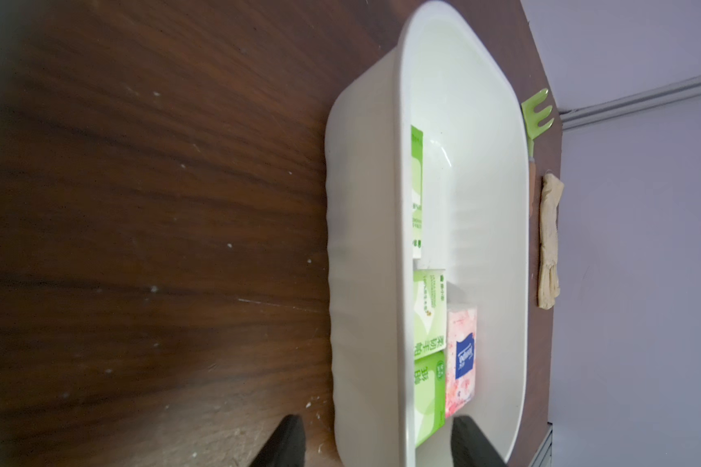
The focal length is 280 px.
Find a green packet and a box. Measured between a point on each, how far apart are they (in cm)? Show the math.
Green packet: at (429, 367), depth ≈ 17.8 cm
Box: at (429, 302), depth ≈ 17.4 cm
Difference in the image plane ≈ 4.0 cm
Depth difference = 17.8 - 17.4 = 0.4 cm
Distance = √(difference in the image plane² + depth difference²) = √(4.0² + 0.4²) = 4.0 cm
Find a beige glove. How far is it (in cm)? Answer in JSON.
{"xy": [552, 185], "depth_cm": 55.0}
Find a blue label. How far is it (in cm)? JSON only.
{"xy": [464, 347], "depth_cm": 21.3}
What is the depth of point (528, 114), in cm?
43.2
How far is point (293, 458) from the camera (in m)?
0.080
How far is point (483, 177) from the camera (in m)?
0.228
